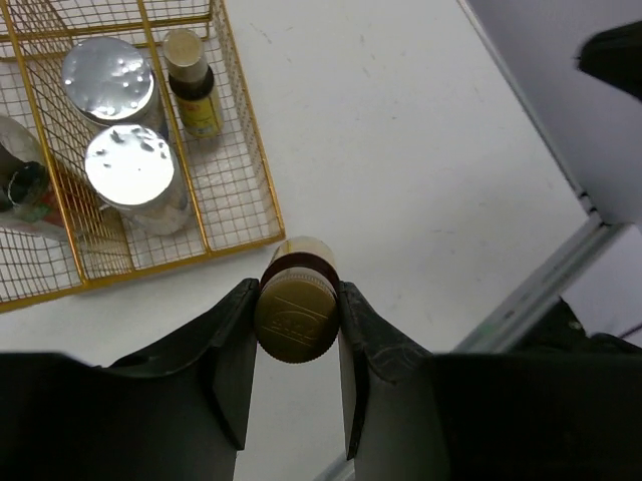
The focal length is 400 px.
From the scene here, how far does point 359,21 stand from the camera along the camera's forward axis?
0.516 metres

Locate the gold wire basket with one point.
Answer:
(247, 150)

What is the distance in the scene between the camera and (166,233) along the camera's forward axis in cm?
41.4

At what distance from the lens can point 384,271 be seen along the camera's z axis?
1.672 feet

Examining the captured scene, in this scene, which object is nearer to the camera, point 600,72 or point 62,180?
point 600,72

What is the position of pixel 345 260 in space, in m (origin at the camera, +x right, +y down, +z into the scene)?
(0.041, 0.020, 0.496)

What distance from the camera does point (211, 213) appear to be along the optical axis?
45.2cm

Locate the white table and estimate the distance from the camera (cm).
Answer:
(401, 150), 52.4 cm

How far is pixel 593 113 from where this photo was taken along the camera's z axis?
55.9cm

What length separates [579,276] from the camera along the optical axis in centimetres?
59.2

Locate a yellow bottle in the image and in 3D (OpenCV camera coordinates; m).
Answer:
[298,301], at (-0.005, 0.018, 0.128)

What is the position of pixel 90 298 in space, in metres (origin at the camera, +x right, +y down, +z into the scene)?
(-0.237, 0.057, 0.417)

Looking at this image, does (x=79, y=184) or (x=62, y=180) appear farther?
(x=79, y=184)

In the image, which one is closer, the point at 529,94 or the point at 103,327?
the point at 103,327

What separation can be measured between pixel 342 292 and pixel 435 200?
0.436 meters

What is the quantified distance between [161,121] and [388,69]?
1.114 ft

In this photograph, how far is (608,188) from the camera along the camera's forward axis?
2.001 feet

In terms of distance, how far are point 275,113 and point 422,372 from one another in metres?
0.482

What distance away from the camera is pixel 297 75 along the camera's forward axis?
489mm

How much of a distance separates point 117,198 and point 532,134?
1.889 ft
